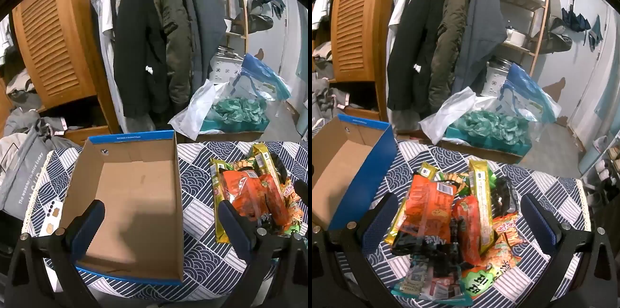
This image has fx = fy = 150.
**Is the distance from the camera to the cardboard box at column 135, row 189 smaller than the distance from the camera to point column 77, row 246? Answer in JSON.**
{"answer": false}

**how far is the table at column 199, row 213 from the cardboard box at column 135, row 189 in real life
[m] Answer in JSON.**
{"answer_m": 0.169}

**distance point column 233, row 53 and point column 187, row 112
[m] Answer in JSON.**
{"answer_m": 0.534}

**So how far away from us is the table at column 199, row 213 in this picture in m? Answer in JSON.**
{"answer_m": 0.293}

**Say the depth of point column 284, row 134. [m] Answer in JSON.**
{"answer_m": 0.889}

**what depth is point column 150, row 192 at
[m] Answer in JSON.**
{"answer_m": 0.353}

